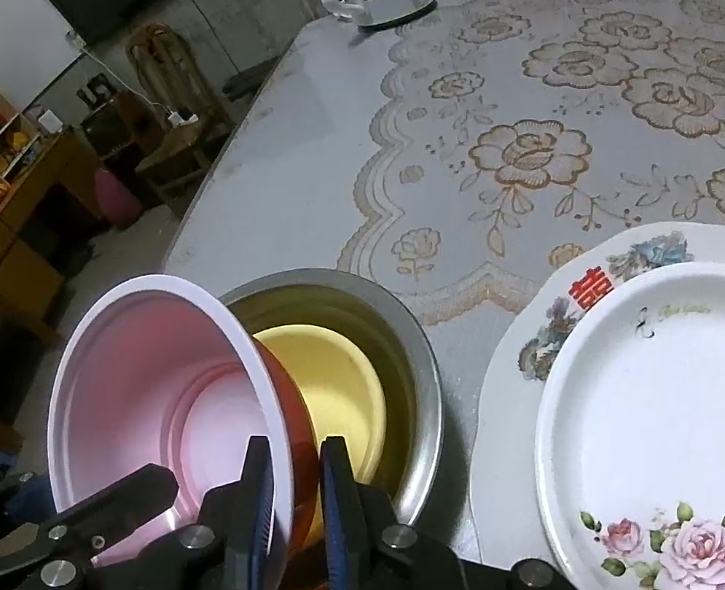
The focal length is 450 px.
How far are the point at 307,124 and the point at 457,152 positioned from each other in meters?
0.20

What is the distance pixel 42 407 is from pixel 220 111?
71.35 inches

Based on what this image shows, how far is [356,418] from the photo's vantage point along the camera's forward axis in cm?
21.0

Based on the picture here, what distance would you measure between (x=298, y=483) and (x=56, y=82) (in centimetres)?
300.0

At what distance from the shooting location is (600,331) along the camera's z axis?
0.538 feet

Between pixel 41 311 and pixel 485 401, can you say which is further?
pixel 41 311

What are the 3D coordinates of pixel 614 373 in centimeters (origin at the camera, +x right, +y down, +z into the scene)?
(10.7, 3.0, 16.5)

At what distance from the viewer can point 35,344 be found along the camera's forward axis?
2.06m

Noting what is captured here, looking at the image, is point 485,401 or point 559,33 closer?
point 485,401

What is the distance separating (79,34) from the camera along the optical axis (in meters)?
1.77

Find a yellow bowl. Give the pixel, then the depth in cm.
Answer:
[341, 375], 21.1 cm

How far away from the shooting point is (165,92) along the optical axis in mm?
2020

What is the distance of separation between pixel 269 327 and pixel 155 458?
9.6cm

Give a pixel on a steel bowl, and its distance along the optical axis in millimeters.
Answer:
[414,361], 170 millimeters

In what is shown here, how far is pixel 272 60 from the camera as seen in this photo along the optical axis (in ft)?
6.25

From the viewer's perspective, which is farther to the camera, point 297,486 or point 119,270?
point 119,270

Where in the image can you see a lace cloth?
(632,113)

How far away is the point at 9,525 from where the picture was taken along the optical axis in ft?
0.39

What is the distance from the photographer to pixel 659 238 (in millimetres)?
173

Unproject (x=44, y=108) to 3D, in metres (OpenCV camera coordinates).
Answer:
(-2.005, -1.293, 2.207)
